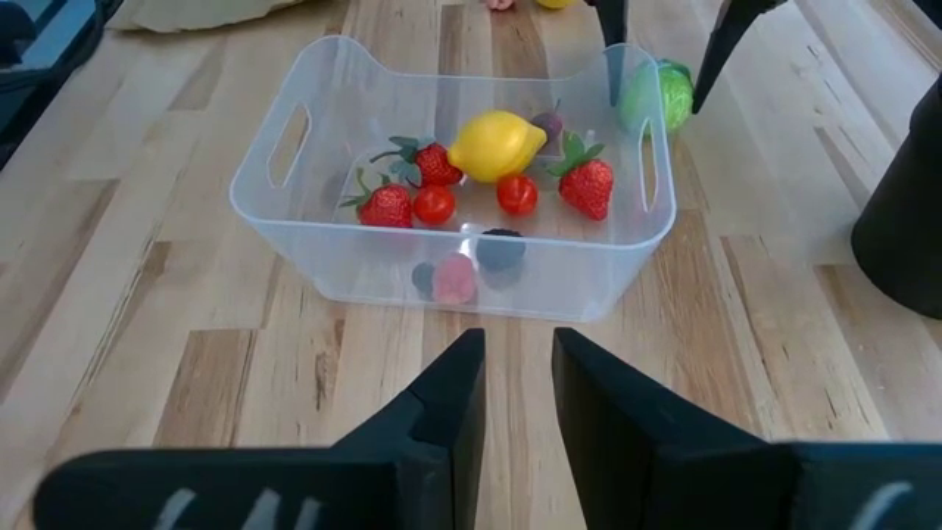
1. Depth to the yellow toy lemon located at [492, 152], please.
0.277 m
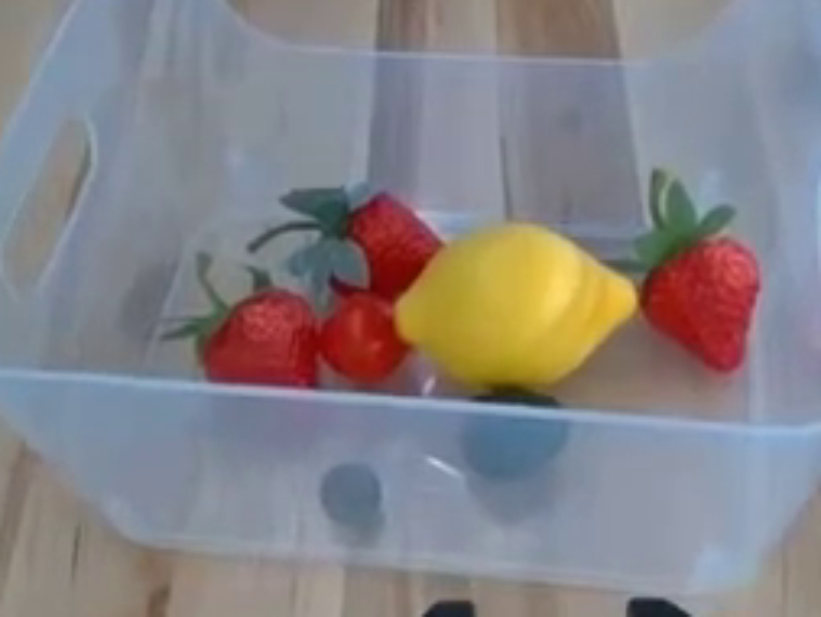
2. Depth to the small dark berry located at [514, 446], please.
0.212 m
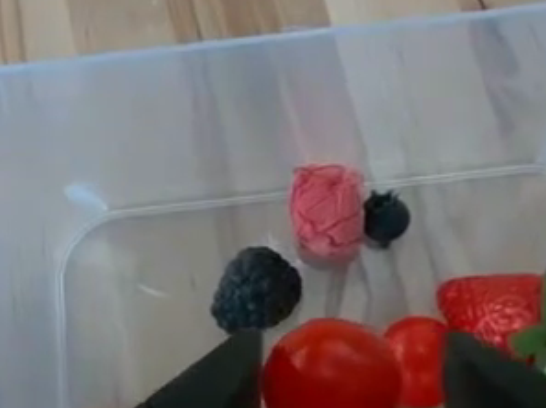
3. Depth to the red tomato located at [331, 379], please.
0.102 m
